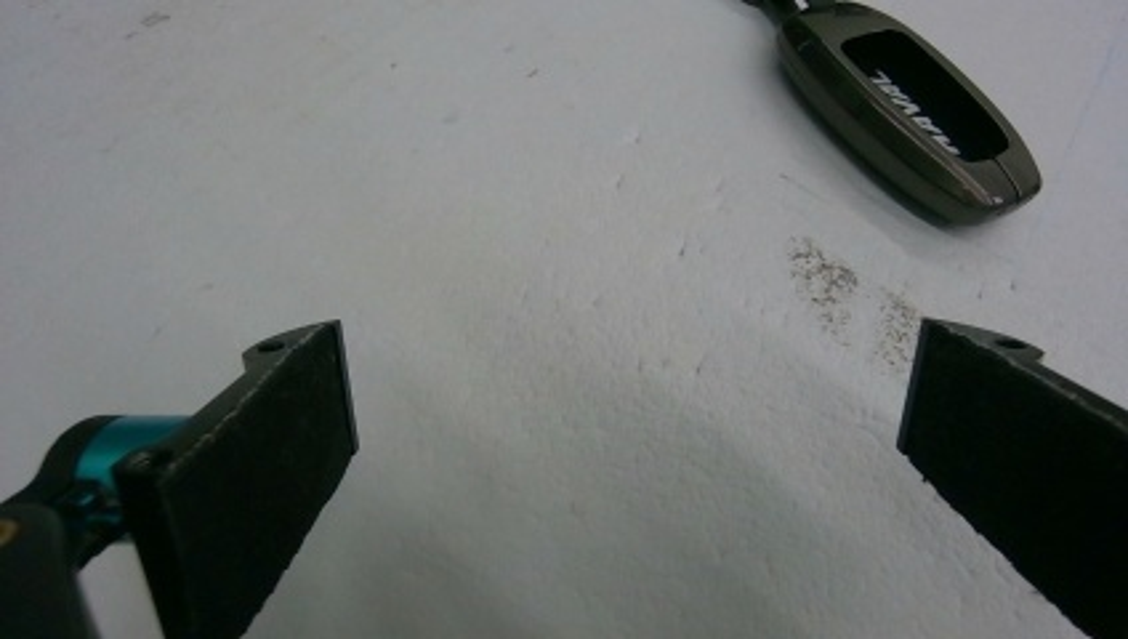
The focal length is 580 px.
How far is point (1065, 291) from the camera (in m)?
0.149
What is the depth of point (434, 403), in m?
0.128
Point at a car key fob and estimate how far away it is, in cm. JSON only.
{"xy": [905, 110], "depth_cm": 16.6}
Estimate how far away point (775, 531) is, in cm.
11.7
